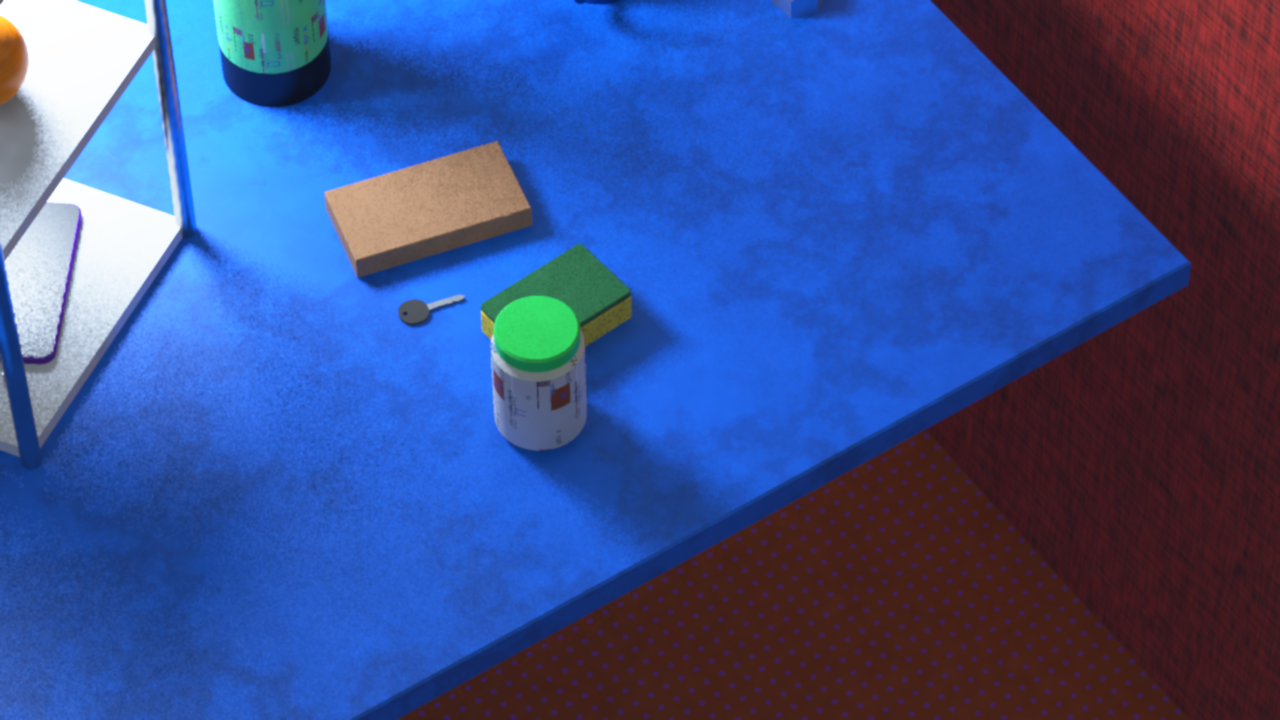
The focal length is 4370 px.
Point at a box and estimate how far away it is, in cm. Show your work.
Location: (427, 209)
Endpoints: (338, 235), (517, 182)
Apparent size = √((517 - 338)² + (235 - 182)²) = 187 px
True size ≈ 14.8 cm
Distance from the camera = focal length × true size / apparent size = 4370 × 14.8 / 187 = 345.9 cm
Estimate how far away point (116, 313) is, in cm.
334.8
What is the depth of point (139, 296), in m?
3.37
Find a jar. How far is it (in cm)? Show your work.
Location: (538, 373)
Endpoints: (536, 296), (541, 449)
Apparent size = √((541 - 536)² + (449 - 296)²) = 153 px
True size ≈ 11.9 cm
Distance from the camera = focal length × true size / apparent size = 4370 × 11.9 / 153 = 339.9 cm
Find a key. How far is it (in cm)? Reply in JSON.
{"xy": [422, 309], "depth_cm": 336.1}
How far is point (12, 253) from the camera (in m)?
3.38
